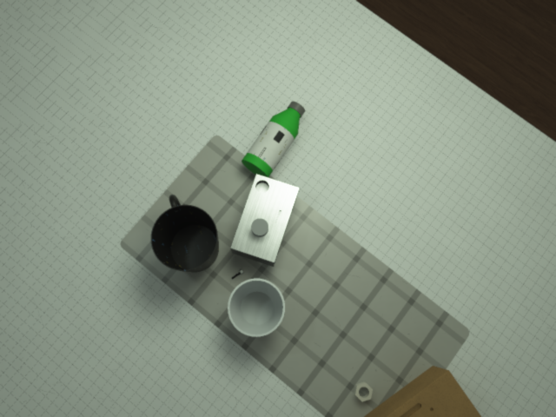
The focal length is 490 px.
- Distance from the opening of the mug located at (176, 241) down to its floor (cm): 11.5 centimetres
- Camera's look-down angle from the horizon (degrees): 77°
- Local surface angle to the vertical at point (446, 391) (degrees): 90°
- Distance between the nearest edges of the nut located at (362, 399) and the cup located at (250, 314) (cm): 16.7 centimetres
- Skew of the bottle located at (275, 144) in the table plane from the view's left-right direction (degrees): 57°
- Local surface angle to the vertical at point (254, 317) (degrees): 90°
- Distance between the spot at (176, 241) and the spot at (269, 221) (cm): 16.8 centimetres
